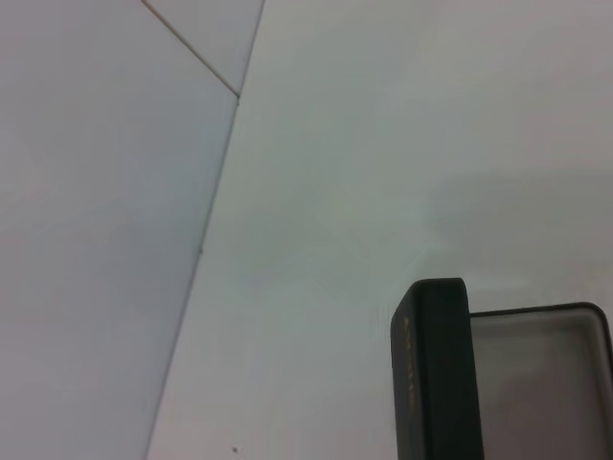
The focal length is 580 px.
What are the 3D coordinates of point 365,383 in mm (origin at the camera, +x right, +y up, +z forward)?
(35, -82, 316)

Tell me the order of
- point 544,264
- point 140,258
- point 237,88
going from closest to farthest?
point 544,264 < point 140,258 < point 237,88

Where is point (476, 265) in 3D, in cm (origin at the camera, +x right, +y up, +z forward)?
(9.4, -1.8, 31.2)

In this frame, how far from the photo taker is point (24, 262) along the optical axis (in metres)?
0.30

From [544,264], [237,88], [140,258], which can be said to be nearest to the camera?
[544,264]

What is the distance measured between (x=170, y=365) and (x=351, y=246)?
14.6 centimetres

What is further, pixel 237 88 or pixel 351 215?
pixel 237 88

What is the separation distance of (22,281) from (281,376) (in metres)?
0.15

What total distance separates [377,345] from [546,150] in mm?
140

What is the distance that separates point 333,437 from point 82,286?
0.16m

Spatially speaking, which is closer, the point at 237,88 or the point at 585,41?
the point at 585,41

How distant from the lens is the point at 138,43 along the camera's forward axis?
37.5 cm

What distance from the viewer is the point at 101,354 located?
34.3 cm

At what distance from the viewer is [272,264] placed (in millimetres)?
389

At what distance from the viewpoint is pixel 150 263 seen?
0.38m

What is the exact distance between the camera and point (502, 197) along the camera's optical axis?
0.32 meters

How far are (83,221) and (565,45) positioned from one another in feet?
0.97

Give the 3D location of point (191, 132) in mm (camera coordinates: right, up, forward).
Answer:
(-77, 71, 413)

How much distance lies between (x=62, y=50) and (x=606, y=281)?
0.31m

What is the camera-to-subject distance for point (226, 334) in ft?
1.26

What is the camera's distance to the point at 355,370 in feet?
1.06

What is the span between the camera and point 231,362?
0.37 meters

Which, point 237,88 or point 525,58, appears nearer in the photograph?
point 525,58
